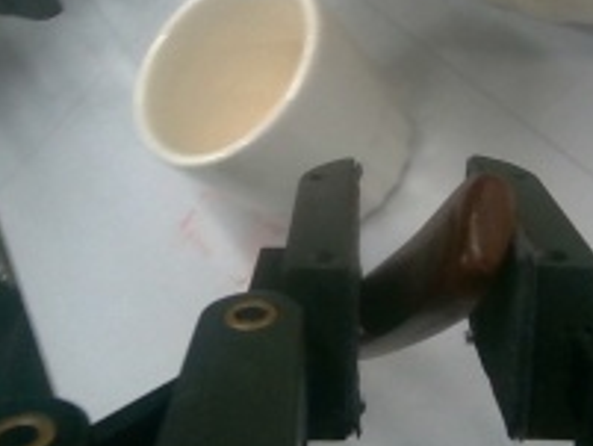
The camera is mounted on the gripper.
Q: What's the spatial distance between the spot at pixel (328, 33) and the cup near (225, 69)?
A: around 54 mm
Q: Of the cup near (225, 69) and the spot at pixel (340, 282), which is a longer way from the camera?
A: the cup near (225, 69)
Q: What distance is the spot at pixel (417, 69) from the camera at?
A: around 225 mm
Q: I'd like to know which is nearer the camera: the spot at pixel (328, 33) or the spot at pixel (48, 10).
A: the spot at pixel (328, 33)
Q: As seen in the photo, which lies farther from the camera: the spot at pixel (408, 400) or the spot at pixel (143, 352)?
A: the spot at pixel (143, 352)
Q: From where this photo was taken, how far away is the spot at pixel (305, 54)?
A: around 161 mm
Q: In the actual world, the spot at pixel (417, 69) is how far from the spot at pixel (340, 282)?
A: around 165 mm
